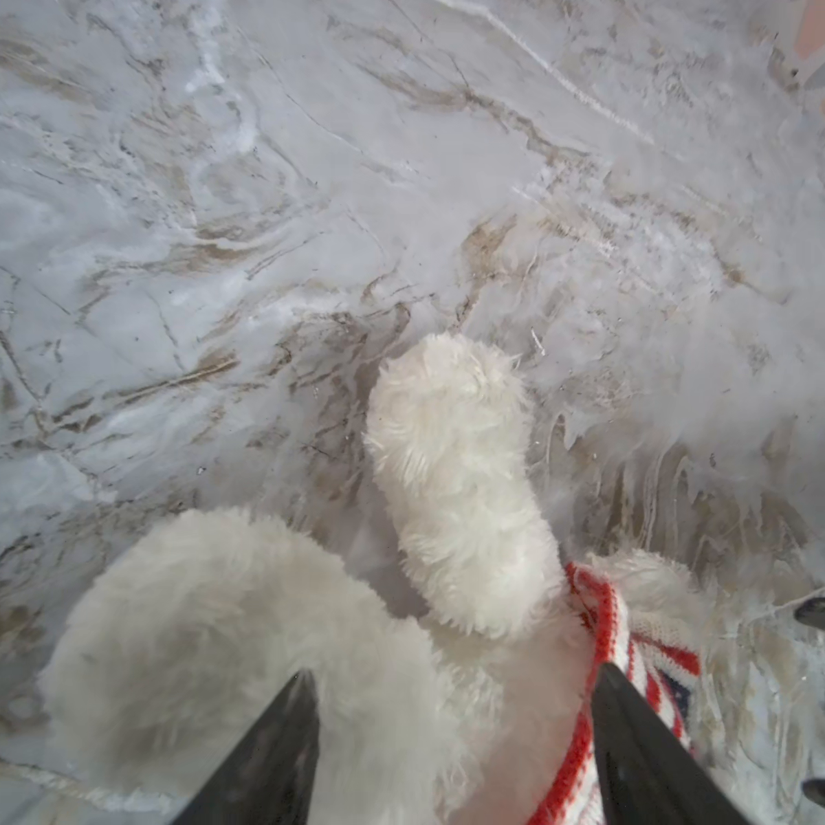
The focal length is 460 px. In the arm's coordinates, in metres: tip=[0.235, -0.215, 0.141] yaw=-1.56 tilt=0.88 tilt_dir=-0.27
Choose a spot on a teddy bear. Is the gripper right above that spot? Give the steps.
Teddy bear: pixel (453, 485)
Where the gripper would land: (398, 679)
Gap right in the picture: about 0.018 m
Gap up in the picture: about 0.056 m
Picture right, in the arm's axes = (cos(yaw), sin(yaw)) = (cos(-1.56), sin(-1.56)) = (0.011, -1.000)
Picture up, in the arm's axes = (-sin(yaw), cos(yaw)) = (1.000, 0.011)
Move = gap right * picture right + gap up * picture up = 0.018 * (0.011, -1.000) + 0.056 * (1.000, 0.011) = (0.056, -0.017) m
Goal = tip + move = (0.235, -0.215) + (0.056, -0.017) = (0.291, -0.232) m
Distance to move = sqrt(0.056^2 + (-0.017)^2) = 0.059 m
Lined up (within 0.02 m)? 0.059 >= 0.02, so no
